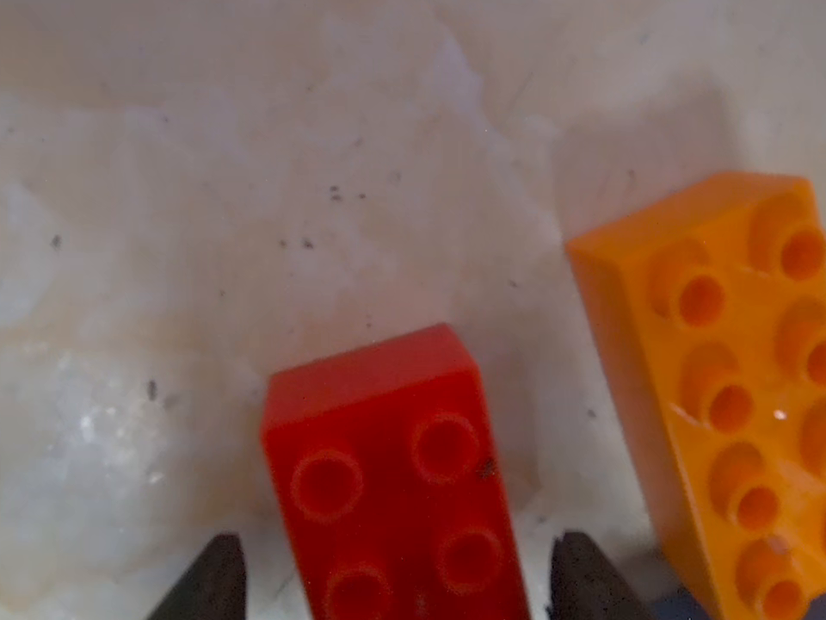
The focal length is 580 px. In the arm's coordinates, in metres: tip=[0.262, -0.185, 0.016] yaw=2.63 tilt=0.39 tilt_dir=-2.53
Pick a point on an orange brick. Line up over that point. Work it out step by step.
Orange brick: pixel (741, 391)
Spot straight below the gripper: (393, 566)
Error right in the image ≈ 0.050 m
Error up in the image ≈ 0.029 m
Image right, in the arm's axes = (cos(yaw), sin(yaw)) = (cos(2.63), sin(2.63)) = (-0.872, 0.490)
Image up, in the arm's axes = (-sin(yaw), cos(yaw)) = (-0.490, -0.872)
Move = error right · image right + error up · image up = 0.050 · (-0.872, 0.490) + 0.029 · (-0.490, -0.872) = (-0.058, -0.001) m
Target = tip + move = (0.262, -0.185) + (-0.058, -0.001) = (0.204, -0.186) m
Length of the move = √((-0.058)² + (-0.001)²) = 0.058 m
Lined up to begin with (within 0.02 m)? 0.058 ≥ 0.02, so no
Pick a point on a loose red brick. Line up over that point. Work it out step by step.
Loose red brick: pixel (388, 487)
Spot straight below the gripper: (393, 566)
Error right in the image ≈ -0.002 m
Error up in the image ≈ 0.020 m
Image right, in the arm's axes = (cos(yaw), sin(yaw)) = (cos(2.63), sin(2.63)) = (-0.872, 0.490)
Image up, in the arm's axes = (-sin(yaw), cos(yaw)) = (-0.490, -0.872)
Move = error right · image right + error up · image up = -0.002 · (-0.872, 0.490) + 0.020 · (-0.490, -0.872) = (-0.008, -0.018) m
Target = tip + move = (0.262, -0.185) + (-0.008, -0.018) = (0.254, -0.203) m
Length of the move = √((-0.008)² + (-0.018)²) = 0.01970 m
Lined up to begin with (within 0.02 m)? 0.01970 < 0.02, so yes
